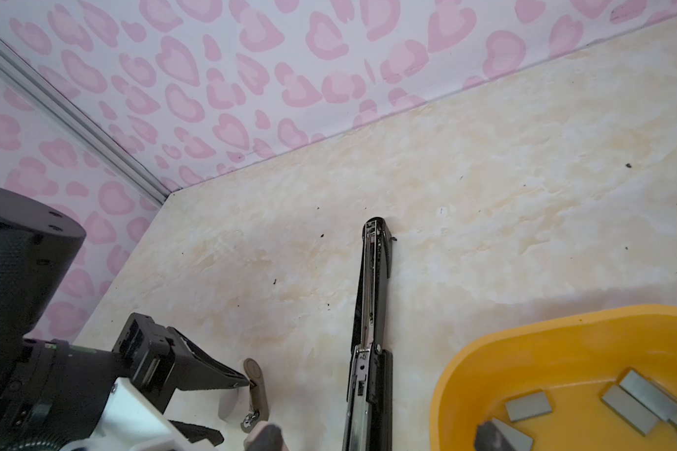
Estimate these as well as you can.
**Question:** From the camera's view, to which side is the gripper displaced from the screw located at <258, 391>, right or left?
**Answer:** Right.

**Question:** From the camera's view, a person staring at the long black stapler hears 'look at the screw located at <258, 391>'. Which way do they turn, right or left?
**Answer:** Left.

